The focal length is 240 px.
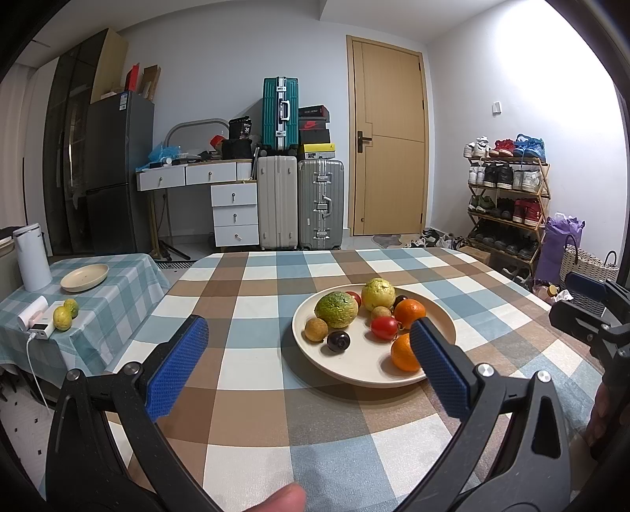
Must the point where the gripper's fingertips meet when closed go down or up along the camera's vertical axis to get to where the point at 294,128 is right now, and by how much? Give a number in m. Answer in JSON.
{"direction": "up", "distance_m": 0.928}

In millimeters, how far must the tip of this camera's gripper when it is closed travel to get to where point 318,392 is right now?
123

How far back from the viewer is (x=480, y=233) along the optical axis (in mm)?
1564

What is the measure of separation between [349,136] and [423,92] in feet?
3.761

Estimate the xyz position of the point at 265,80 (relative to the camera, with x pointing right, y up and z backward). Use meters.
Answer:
(-0.326, 1.270, -1.523)

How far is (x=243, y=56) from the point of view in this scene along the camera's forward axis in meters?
1.754

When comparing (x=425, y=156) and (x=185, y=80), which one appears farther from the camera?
(x=425, y=156)

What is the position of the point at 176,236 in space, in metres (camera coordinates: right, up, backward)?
(-1.298, 0.099, -2.149)

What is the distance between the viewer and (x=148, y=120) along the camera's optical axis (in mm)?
1641

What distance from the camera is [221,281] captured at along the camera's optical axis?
43.0cm

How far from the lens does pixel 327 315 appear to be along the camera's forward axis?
0.903ft

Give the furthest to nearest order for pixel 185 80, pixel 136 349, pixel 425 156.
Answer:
1. pixel 425 156
2. pixel 185 80
3. pixel 136 349

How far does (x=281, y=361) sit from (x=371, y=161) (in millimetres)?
2377

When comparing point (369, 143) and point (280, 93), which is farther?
point (369, 143)

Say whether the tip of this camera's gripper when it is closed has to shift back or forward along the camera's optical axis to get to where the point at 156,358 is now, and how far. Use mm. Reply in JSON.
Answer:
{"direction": "back", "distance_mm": 60}

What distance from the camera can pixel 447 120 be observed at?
2.020 metres

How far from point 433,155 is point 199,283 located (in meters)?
2.773

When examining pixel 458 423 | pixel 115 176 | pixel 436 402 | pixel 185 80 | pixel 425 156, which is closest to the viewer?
pixel 458 423

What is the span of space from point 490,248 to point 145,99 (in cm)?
307.0

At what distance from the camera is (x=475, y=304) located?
32.9cm

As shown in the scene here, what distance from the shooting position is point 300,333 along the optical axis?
26.9cm

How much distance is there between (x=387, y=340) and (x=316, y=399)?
0.119 meters

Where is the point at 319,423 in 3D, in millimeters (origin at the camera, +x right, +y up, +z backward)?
(9, -148, -163)

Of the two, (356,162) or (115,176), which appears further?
(356,162)

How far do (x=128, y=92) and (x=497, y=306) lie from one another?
2392 millimetres

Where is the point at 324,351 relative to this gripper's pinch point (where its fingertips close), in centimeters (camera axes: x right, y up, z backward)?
(1.8, -8.2, -12.2)

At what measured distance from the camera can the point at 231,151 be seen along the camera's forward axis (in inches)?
65.43
